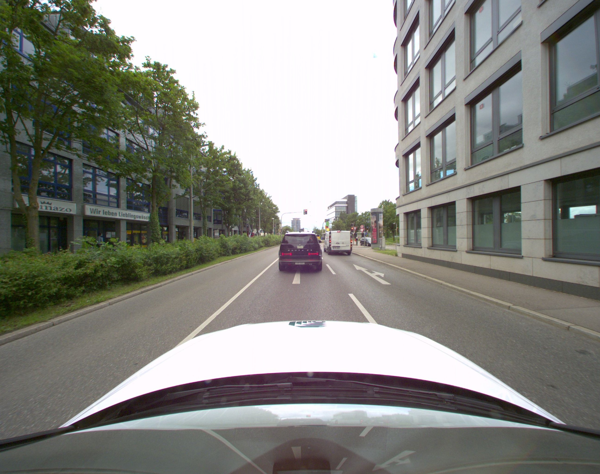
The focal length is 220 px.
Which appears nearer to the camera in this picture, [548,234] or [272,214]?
[548,234]

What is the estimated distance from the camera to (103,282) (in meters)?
6.23

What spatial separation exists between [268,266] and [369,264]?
5.14 meters

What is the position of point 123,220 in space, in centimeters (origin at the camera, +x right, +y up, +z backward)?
(-1537, 125, -1911)

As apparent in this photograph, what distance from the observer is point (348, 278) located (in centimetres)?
781

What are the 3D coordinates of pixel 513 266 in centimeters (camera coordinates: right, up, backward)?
(620, -91, -664)

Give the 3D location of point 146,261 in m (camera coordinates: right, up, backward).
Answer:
(-5.52, -0.89, -7.87)

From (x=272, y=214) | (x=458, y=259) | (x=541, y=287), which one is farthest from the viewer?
(x=272, y=214)

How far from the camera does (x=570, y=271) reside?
5.22 m

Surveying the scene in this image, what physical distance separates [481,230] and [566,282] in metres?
3.10

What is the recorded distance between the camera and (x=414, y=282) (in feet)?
24.0

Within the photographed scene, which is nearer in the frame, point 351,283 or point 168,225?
point 351,283

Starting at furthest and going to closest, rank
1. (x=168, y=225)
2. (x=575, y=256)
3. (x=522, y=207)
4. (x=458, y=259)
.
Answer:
1. (x=168, y=225)
2. (x=458, y=259)
3. (x=522, y=207)
4. (x=575, y=256)

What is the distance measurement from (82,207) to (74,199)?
2.21 feet

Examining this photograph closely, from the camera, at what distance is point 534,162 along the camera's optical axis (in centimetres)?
597

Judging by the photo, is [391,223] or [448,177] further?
[391,223]

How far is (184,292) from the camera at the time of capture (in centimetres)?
645

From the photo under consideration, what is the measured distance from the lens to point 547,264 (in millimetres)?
5723

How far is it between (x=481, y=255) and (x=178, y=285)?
1049 cm

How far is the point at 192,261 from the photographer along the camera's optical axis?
1075cm

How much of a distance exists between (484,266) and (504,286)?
1956mm

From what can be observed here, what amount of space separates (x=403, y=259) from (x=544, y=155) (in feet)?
24.6

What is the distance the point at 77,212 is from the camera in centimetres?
1521
